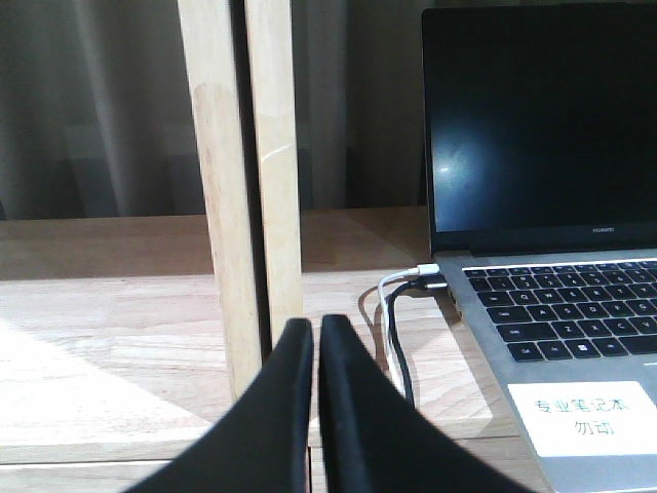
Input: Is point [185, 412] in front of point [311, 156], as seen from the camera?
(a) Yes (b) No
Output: a
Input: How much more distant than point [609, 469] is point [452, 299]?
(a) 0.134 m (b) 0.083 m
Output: a
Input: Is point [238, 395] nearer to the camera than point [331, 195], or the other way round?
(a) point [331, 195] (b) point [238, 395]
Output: b
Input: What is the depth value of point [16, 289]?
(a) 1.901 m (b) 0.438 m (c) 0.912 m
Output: b
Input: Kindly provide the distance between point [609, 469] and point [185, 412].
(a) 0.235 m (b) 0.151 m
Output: a
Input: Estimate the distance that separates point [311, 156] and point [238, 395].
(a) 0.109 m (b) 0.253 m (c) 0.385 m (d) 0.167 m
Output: c
